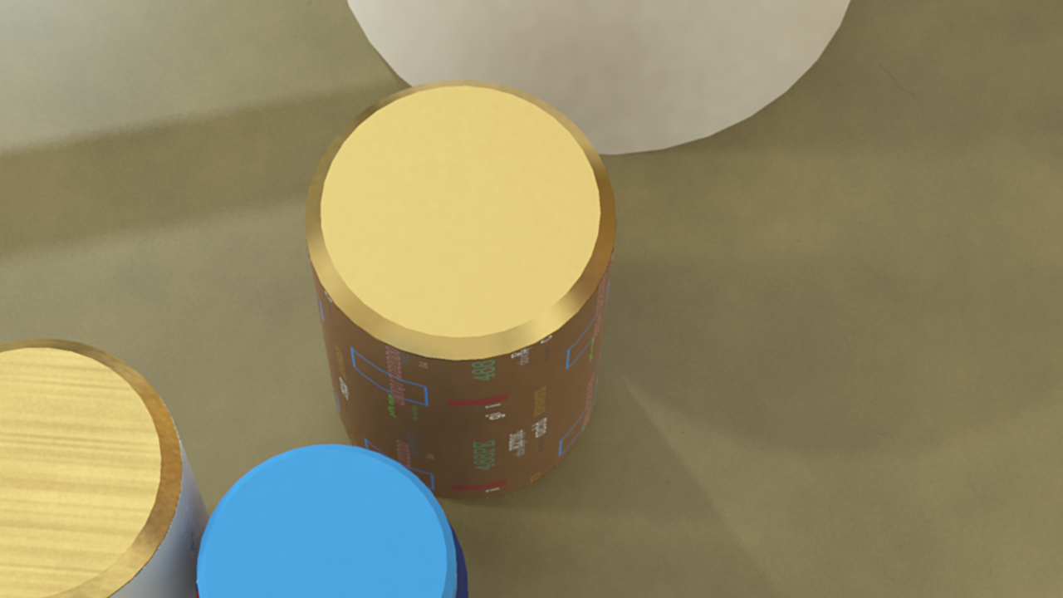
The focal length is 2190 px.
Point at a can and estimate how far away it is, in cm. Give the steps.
Position in the image: (462, 282)
Edge pixels: (312, 272), (605, 307)
Span in pixels = √((605 - 312)² + (307 - 272)²) = 295 px
Physical span ≈ 7.2 cm
Depth = focal length · physical span / span in pixels = 2190 · 7.2 / 295 = 53.5 cm
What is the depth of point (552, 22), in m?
0.58
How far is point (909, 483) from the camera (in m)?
0.61
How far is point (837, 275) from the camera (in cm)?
63.3
